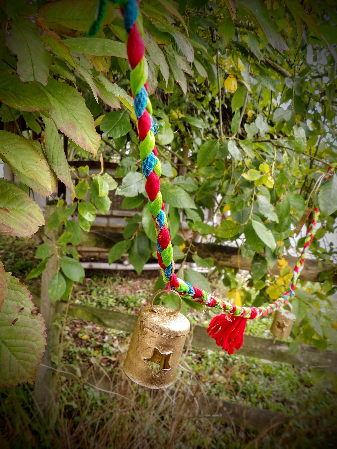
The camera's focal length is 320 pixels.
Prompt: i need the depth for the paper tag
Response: Around 577 mm.

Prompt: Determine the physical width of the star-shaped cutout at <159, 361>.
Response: My estimate is 27 mm.

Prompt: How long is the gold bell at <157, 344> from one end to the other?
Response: It's about 109 mm long.

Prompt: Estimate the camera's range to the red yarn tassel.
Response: About 422 mm from the camera.

